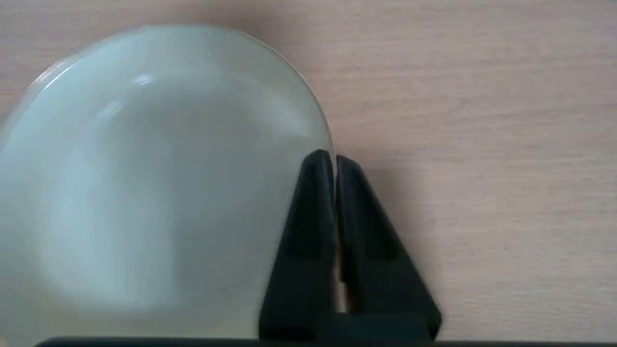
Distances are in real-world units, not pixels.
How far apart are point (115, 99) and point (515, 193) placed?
0.18 m

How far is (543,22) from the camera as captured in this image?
5.67 inches

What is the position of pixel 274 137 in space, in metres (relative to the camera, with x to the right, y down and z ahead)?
(-0.015, -0.016, 0.149)

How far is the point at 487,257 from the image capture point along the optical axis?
0.13 m

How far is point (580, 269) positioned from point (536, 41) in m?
0.10

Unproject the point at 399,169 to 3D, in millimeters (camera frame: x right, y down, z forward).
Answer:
(41, -1, 138)

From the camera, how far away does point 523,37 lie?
144mm

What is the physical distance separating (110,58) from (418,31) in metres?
0.14

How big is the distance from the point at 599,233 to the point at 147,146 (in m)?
0.20

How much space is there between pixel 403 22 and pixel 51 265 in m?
0.19

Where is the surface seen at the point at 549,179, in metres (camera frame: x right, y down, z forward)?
(0.102, 0.003, 0.132)

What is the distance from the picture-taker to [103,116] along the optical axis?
0.496 feet

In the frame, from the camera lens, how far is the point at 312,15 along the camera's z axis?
0.508 feet

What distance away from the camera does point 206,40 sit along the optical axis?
0.15 meters

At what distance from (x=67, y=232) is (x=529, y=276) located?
7.76 inches

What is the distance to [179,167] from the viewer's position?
0.15 m

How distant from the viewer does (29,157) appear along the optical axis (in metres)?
0.14

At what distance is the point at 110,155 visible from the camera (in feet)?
0.49
